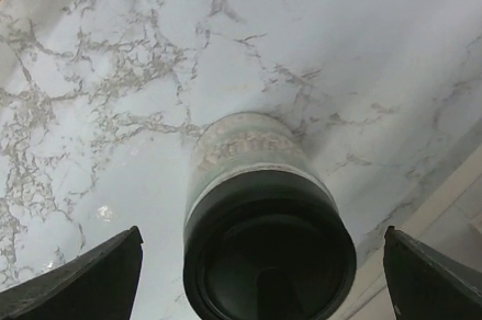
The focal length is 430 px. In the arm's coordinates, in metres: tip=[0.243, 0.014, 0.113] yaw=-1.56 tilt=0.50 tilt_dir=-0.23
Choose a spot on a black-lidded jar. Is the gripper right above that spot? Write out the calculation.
Black-lidded jar: at (253, 152)
Going straight down, the gripper lands at: (261, 241)
Offset right in the picture ≈ 0.001 m
Offset up in the picture ≈ 0.019 m
Picture right, in the arm's axes = (cos(yaw), sin(yaw)) = (cos(-1.56), sin(-1.56)) = (0.011, -1.000)
Picture up, in the arm's axes = (-sin(yaw), cos(yaw)) = (1.000, 0.011)
Move = offset right * picture right + offset up * picture up = 0.001 * (0.011, -1.000) + 0.019 * (1.000, 0.011) = (0.019, -0.001) m
New position = tip + move = (0.243, 0.014) + (0.019, -0.001) = (0.262, 0.013) m
Distance to move = sqrt(0.019^2 + (-0.001)^2) = 0.019 m
Lined up (within 0.02 m)? 0.019 < 0.02, so yes
